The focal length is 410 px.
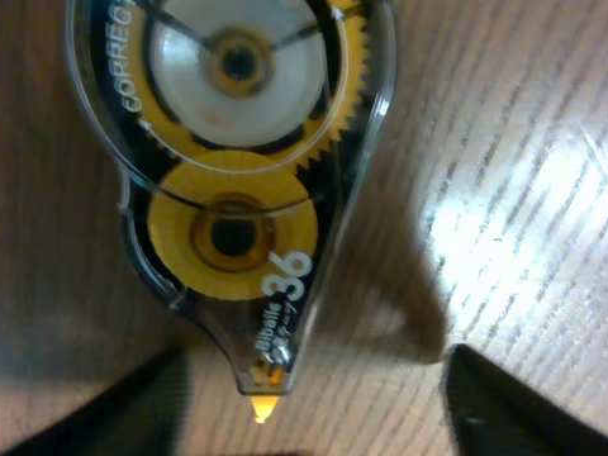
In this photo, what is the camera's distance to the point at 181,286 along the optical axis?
8.0cm

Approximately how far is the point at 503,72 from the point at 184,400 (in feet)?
0.325

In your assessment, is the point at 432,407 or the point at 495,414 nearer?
the point at 495,414

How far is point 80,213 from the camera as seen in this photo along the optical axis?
3.24 inches

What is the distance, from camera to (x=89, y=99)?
0.072 m

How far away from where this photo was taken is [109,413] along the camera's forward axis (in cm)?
6.5

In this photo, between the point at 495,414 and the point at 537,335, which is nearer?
the point at 495,414

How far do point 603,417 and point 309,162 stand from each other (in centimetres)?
11.3

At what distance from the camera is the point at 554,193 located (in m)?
0.085

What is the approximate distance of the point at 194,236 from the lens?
7.5 centimetres

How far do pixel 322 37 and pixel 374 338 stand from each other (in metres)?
0.067

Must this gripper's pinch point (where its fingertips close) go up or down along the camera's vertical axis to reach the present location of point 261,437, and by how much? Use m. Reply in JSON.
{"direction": "down", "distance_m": 0.021}

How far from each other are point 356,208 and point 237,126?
0.029 meters

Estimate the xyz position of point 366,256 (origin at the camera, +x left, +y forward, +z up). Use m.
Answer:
(-0.014, 0.089, -0.006)

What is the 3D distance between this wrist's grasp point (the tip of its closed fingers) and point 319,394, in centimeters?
1.3

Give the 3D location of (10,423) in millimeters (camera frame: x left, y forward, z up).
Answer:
(73, 104, -49)

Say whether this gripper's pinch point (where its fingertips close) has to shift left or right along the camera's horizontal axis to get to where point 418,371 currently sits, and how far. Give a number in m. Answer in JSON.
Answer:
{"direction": "right", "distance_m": 0.027}

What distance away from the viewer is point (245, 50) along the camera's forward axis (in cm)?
7.1

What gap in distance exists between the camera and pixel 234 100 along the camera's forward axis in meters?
0.072

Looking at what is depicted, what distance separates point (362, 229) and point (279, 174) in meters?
0.024

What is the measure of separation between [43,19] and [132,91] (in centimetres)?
1.8

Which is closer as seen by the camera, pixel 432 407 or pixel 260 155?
pixel 260 155

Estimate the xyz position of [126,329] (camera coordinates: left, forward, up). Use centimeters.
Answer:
(4.0, 9.4, -2.3)

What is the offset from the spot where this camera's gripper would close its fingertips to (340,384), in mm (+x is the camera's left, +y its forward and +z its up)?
(-7, 8, -5)

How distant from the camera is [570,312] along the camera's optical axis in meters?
0.097
